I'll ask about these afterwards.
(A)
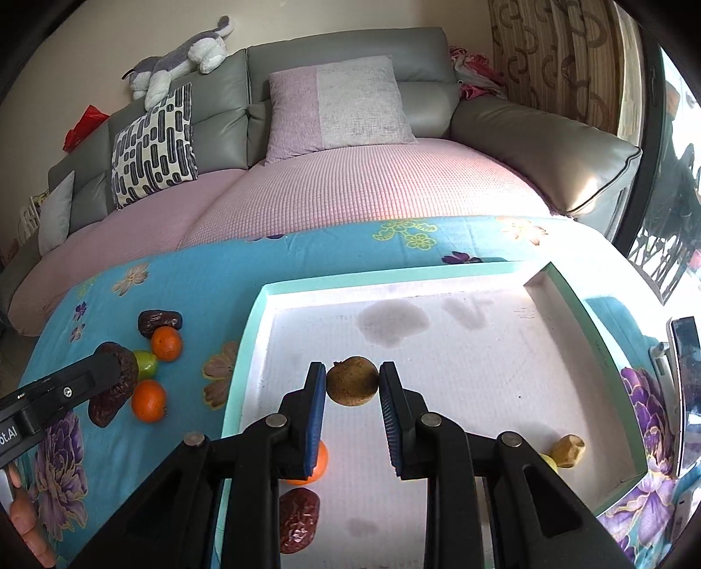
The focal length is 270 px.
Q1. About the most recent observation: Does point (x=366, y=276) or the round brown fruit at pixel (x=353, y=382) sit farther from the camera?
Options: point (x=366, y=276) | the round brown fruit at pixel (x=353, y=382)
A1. point (x=366, y=276)

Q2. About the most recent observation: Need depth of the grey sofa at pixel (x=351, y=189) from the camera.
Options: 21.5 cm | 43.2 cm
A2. 43.2 cm

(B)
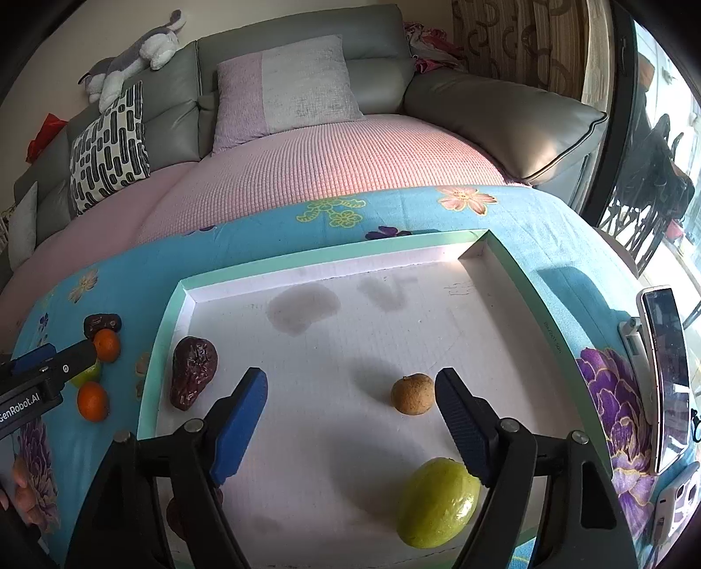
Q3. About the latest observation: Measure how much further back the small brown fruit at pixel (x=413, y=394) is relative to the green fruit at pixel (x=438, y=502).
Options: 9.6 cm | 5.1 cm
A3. 5.1 cm

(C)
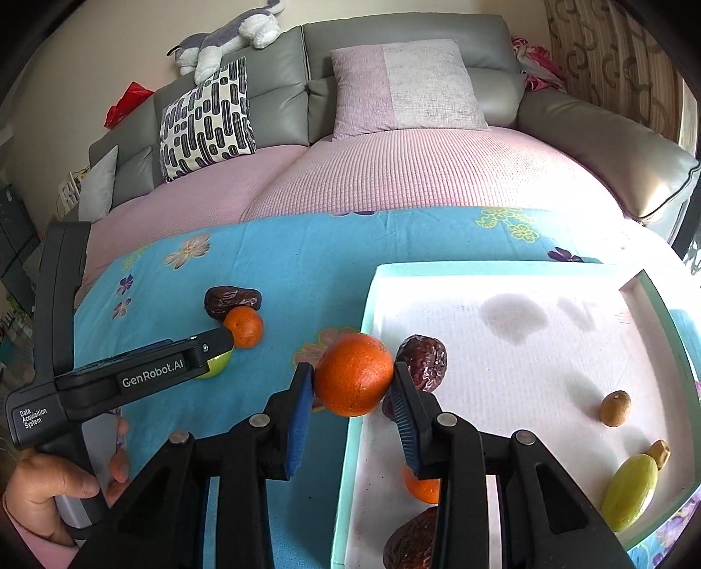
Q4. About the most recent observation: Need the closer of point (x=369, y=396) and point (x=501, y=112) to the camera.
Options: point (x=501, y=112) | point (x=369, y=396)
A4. point (x=369, y=396)

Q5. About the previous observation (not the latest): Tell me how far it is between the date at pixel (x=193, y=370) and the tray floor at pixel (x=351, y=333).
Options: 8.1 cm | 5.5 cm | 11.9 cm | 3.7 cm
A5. 11.9 cm

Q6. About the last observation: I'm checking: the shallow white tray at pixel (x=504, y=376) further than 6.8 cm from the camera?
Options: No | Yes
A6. Yes

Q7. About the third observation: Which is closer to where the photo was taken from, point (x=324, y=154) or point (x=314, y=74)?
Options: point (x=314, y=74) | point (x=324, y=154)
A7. point (x=324, y=154)

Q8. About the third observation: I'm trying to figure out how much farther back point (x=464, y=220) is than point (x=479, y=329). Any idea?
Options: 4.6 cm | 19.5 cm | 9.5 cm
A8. 9.5 cm

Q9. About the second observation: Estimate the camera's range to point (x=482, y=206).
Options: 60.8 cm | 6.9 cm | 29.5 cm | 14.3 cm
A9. 29.5 cm

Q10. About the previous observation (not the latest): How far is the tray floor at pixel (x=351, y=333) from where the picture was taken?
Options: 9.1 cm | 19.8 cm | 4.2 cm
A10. 19.8 cm

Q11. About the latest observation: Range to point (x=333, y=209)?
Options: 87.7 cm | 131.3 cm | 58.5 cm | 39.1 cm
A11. 39.1 cm

